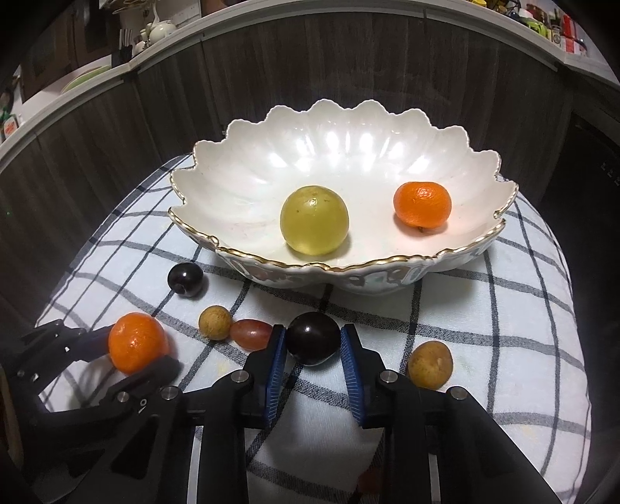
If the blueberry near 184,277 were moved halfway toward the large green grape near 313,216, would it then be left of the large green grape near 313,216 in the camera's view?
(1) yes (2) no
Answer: (1)
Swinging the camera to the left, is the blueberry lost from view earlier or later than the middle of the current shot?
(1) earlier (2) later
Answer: (2)
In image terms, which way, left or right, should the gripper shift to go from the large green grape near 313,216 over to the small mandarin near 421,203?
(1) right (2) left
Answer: (1)
